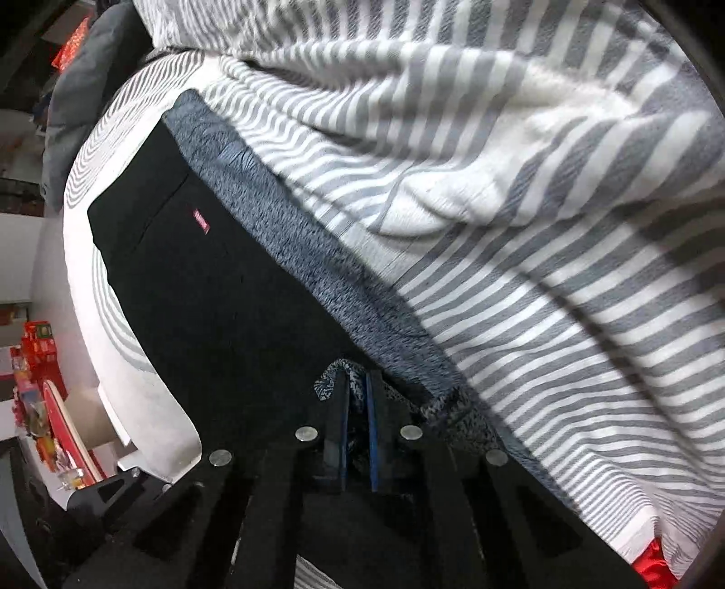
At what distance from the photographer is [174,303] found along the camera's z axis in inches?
7.92

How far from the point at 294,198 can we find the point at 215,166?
0.08 m

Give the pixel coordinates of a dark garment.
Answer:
(86,91)

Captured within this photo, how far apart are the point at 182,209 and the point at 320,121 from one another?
0.14 metres

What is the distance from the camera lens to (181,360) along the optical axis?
0.655ft

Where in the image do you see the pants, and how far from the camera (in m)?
[217, 308], 0.193 m

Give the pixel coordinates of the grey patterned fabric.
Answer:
(355, 379)

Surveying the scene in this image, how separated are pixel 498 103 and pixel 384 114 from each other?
0.07 metres

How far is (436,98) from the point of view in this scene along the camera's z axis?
11.4 cm

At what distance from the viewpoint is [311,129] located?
187mm

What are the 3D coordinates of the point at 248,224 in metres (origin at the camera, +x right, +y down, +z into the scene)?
(-0.075, -0.059, 0.178)

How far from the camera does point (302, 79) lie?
6.79 inches

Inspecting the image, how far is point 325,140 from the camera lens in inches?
7.23

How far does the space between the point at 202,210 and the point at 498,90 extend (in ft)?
0.72

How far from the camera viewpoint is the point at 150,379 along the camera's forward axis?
0.23 metres

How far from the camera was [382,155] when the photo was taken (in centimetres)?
17.7

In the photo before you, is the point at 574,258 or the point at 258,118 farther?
the point at 258,118

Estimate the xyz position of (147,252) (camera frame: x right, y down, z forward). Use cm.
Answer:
(-19.9, -5.4, 20.7)
